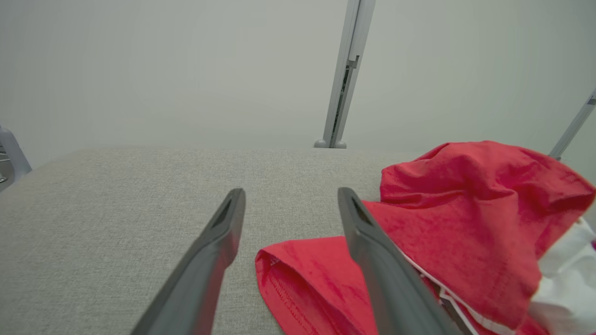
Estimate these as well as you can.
The distance from the camera to the spot at pixel (x=182, y=76) is 61.6 centimetres.
From the lens, the spot at pixel (x=288, y=164) is about 36.5 centimetres away.
Of the spot at pixel (x=285, y=58) and the spot at pixel (x=206, y=265), the camera is farther from the spot at pixel (x=285, y=58).
